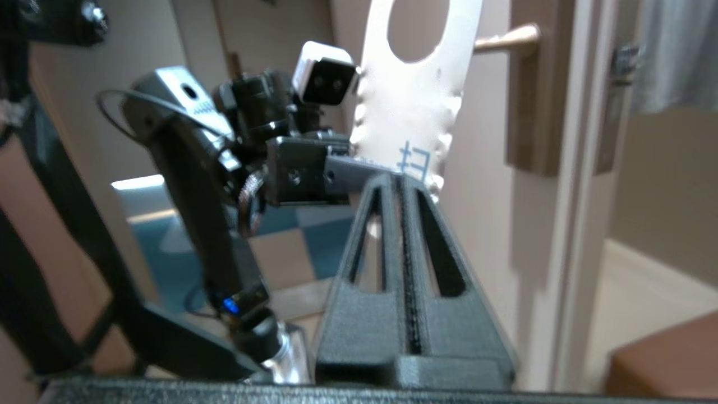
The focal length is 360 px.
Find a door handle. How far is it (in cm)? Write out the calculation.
Location: (505, 39)
Opposite edges: (480, 53), (540, 36)
Size in the image = √((540 - 480)² + (53 - 36)²) = 62 px
Actual size ≈ 6.3 cm
Depth = focal length · actual size / size in the image = 360 · 6.3 / 62 = 36.6 cm
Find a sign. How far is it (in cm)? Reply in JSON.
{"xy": [412, 112], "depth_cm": 20.8}
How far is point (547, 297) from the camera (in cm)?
48.6
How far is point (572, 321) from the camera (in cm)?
47.4
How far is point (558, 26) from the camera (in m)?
0.36
